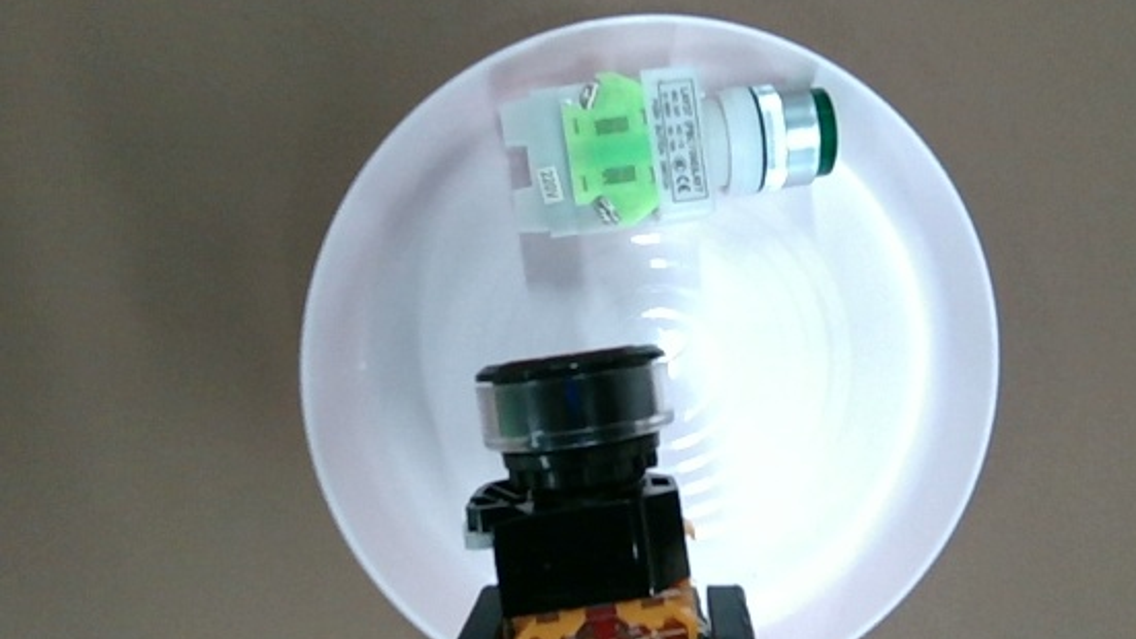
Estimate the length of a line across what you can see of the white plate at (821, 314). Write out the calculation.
Real span ~ 18.5 cm
Opposite edges: (305, 318), (997, 353)
Apparent span = sqrt((997 - 305)**2 + (353 - 318)**2) = 693 px
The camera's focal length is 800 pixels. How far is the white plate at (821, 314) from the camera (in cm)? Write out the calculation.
Distance from the camera = focal length * real span / apparent span = 800 * 18.5 / 693 = 21.4 cm
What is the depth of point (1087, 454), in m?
0.248
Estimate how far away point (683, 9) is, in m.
0.217
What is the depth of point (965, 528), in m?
0.245
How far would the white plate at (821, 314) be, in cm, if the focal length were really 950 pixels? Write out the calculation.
Distance from the camera = focal length * real span / apparent span = 950 * 18.5 / 693 = 25.4 cm
